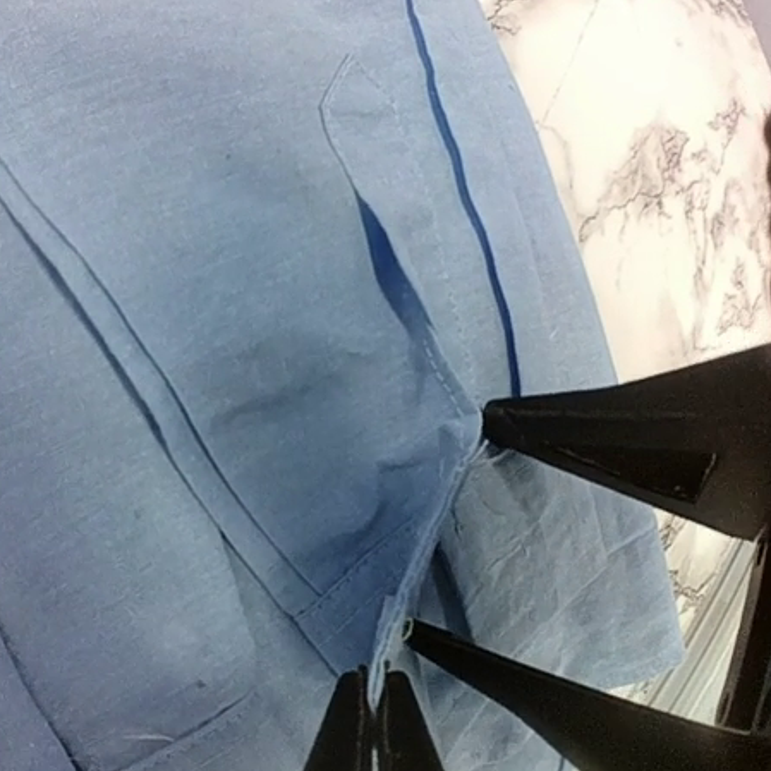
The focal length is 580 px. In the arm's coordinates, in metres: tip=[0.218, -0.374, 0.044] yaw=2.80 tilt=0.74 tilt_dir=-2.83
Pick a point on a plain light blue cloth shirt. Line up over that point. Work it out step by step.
Plain light blue cloth shirt: at (189, 256)
Where the gripper would land: (296, 643)
Offset right in the picture: about -0.021 m
Offset up in the picture: about 0.080 m
Picture right, in the arm's axes = (cos(yaw), sin(yaw)) = (cos(2.80), sin(2.80)) = (-0.942, 0.335)
Picture up, in the arm's axes = (-sin(yaw), cos(yaw)) = (-0.335, -0.942)
Move = offset right * picture right + offset up * picture up = -0.021 * (-0.942, 0.335) + 0.080 * (-0.335, -0.942) = (-0.007, -0.082) m
Target = tip + move = (0.218, -0.374) + (-0.007, -0.082) = (0.211, -0.456) m
Distance to move = sqrt((-0.007)^2 + (-0.082)^2) = 0.082 m
Lined up before moving (within 0.02 m)? 0.082 >= 0.02, so no
